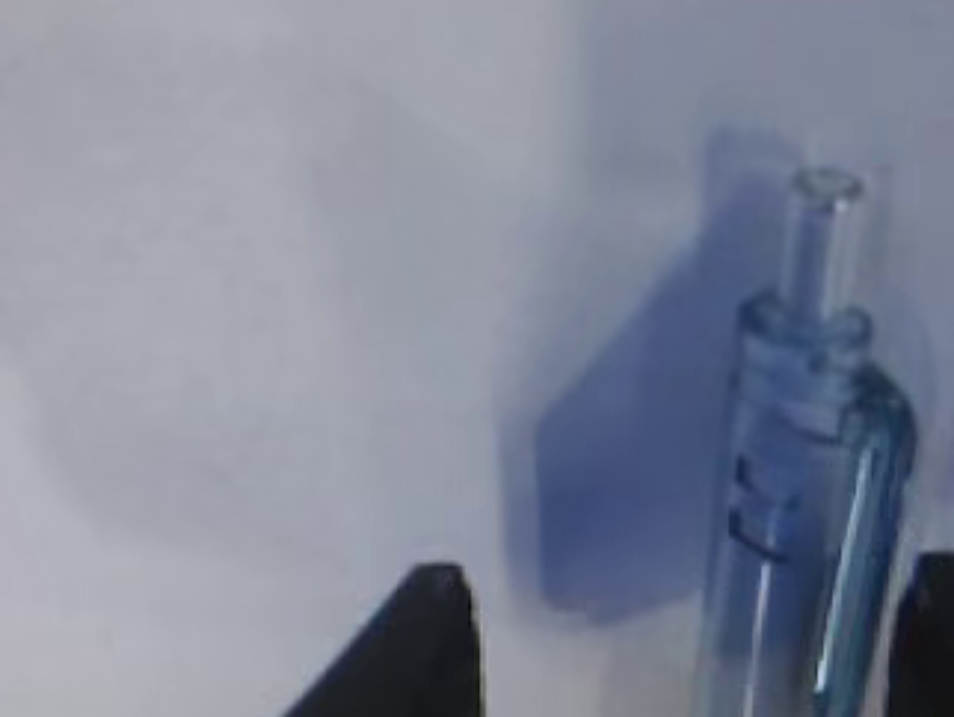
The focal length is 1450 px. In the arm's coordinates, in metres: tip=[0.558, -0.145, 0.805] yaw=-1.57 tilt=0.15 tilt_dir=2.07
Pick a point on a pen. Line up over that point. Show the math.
Pen: at (786, 623)
Where the gripper would land: (683, 535)
Offset right in the image: about 0.009 m
Offset up in the image: about -0.002 m
Image right, in the arm's axes = (cos(yaw), sin(yaw)) = (cos(-1.57), sin(-1.57)) = (0.001, -1.000)
Image up, in the arm's axes = (-sin(yaw), cos(yaw)) = (1.000, 0.001)
Move = offset right * image right + offset up * image up = 0.009 * (0.001, -1.000) + (-0.002) * (1.000, 0.001) = (-0.002, -0.009) m
New position = tip + move = (0.558, -0.145) + (-0.002, -0.009) = (0.556, -0.154) m
Distance to move = sqrt((-0.002)^2 + (-0.009)^2) = 0.009 m
Lined up before the move (within 0.02 m)? 0.009 < 0.02, so yes
